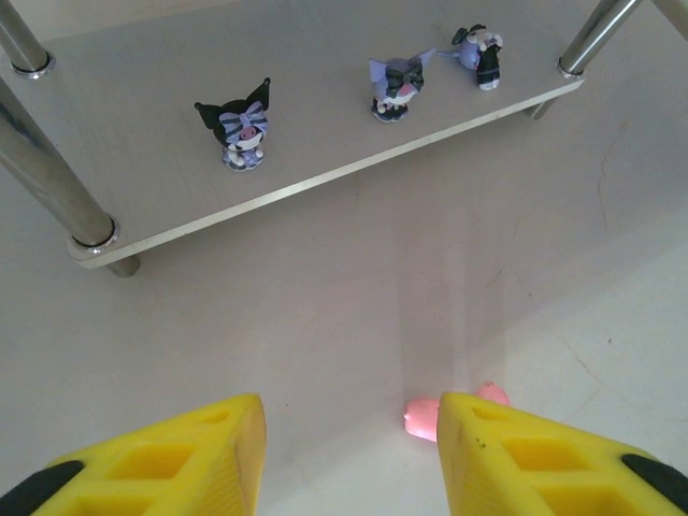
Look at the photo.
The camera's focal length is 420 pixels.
Query: If this photo were cropped to just its right half, would most of the striped purple bow survive the crop?
Result: no
Query: In a right-to-left scan of the image, is the striped purple bow met before or after the midpoint?
Result: after
